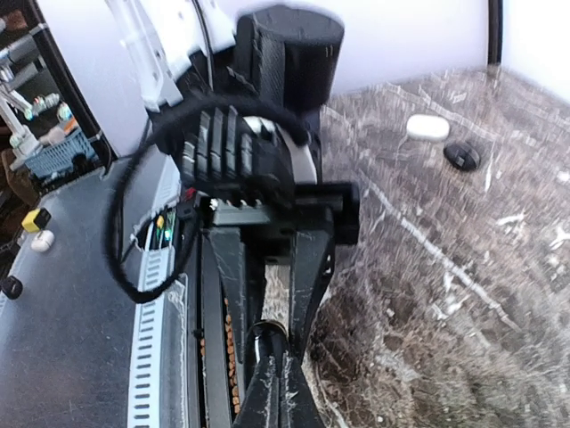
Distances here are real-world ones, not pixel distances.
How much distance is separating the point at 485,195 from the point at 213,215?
320 mm

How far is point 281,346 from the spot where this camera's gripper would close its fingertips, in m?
0.044

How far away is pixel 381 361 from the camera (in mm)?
223

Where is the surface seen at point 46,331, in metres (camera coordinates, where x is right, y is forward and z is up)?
(-0.321, 0.321, -0.162)

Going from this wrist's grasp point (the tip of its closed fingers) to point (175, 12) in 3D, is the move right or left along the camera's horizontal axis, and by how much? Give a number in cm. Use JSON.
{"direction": "left", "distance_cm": 8.5}

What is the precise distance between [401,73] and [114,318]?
2.431 feet

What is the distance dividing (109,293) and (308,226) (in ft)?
1.028

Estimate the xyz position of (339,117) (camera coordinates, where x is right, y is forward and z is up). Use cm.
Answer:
(11.3, 51.8, 17.3)

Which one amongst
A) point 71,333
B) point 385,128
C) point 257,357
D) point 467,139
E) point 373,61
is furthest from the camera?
point 373,61

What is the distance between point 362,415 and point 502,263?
0.199 metres

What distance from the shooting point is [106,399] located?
0.792 feet

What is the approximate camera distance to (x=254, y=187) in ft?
0.381

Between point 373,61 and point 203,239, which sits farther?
point 373,61

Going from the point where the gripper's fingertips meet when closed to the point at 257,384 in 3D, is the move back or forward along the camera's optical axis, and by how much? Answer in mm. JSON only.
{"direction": "back", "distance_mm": 19}

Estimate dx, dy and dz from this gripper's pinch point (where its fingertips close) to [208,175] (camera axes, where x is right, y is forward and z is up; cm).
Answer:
(-2.3, 0.7, 6.5)

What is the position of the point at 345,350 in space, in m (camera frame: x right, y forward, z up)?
(0.058, 0.238, -0.116)

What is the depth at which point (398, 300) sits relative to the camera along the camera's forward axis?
0.258m

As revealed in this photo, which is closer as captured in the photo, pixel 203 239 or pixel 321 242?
pixel 321 242

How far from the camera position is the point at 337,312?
267 millimetres

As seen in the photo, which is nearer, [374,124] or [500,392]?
[500,392]

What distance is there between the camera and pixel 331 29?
161mm

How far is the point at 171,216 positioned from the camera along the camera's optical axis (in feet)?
1.400

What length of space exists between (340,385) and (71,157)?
2.589 ft

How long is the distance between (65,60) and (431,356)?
0.767 metres

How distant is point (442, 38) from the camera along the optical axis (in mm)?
578

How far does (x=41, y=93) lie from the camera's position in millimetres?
784

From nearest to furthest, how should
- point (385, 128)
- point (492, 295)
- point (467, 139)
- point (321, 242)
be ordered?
point (321, 242), point (492, 295), point (467, 139), point (385, 128)
